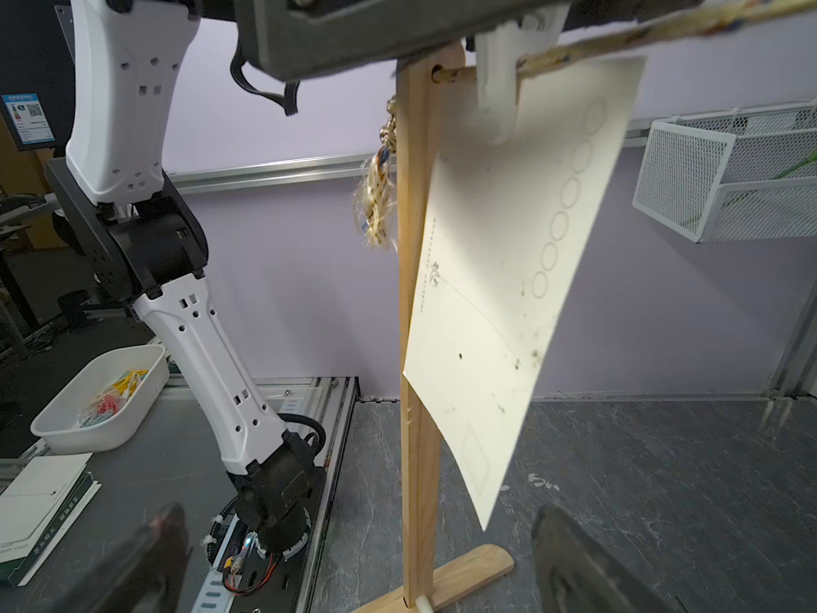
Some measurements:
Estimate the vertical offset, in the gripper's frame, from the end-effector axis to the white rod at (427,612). 31.6 centimetres down.
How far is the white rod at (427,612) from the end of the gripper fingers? Approx. 35.3 centimetres.
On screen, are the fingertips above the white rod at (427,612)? Yes.
